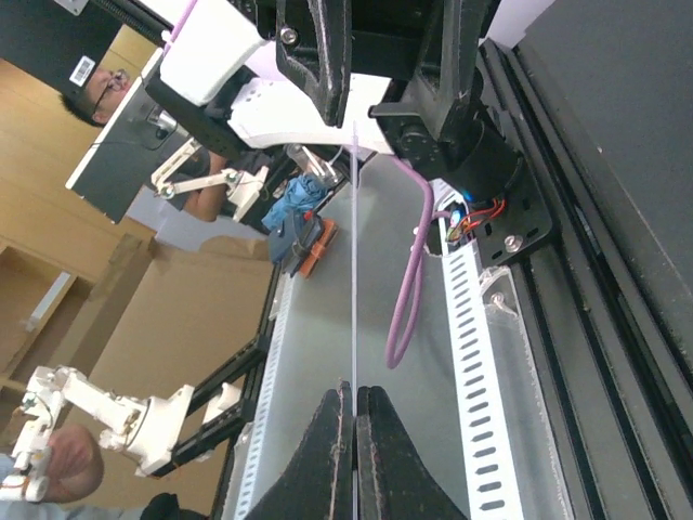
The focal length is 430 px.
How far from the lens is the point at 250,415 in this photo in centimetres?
63.1

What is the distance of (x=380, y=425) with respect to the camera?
71 mm

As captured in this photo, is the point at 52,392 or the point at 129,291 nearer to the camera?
the point at 52,392

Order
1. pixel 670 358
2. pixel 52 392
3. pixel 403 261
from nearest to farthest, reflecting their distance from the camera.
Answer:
pixel 670 358 < pixel 403 261 < pixel 52 392

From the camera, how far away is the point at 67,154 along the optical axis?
3431 millimetres

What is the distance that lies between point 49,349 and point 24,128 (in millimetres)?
1761

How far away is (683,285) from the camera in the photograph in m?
0.244

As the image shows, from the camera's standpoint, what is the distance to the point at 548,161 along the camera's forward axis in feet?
1.277

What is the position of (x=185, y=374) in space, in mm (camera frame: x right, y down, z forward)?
(-1021, 737, 2757)

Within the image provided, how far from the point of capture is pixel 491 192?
39.2cm

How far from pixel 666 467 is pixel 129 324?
345.3 centimetres

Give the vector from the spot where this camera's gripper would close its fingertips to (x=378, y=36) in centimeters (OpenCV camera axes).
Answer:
(1.3, -13.0, 8.6)

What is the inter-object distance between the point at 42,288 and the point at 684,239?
12.887 ft

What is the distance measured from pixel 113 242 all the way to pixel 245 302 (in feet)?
4.483

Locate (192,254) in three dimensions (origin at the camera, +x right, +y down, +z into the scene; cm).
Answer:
(-125.0, -6.1, 353.0)

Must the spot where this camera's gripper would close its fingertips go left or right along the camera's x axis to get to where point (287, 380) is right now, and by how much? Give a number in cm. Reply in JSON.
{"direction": "left", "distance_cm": 8.1}

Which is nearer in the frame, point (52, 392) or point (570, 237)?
point (570, 237)

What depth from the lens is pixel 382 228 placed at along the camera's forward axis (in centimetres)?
58.9

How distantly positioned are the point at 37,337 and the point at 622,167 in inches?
151.91

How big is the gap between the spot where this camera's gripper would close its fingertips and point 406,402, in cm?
30.7

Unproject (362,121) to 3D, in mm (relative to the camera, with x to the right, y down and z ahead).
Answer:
(17, -121, 368)

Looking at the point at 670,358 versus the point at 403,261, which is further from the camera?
the point at 403,261

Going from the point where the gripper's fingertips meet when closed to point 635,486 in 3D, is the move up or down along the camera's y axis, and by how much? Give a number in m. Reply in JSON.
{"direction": "down", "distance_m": 0.083}

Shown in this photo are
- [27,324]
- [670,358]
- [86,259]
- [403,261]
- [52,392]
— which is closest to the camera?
[670,358]

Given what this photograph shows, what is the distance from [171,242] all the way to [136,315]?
67.7 cm

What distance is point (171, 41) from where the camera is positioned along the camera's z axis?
38.8 centimetres

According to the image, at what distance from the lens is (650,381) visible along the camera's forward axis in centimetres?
23.4
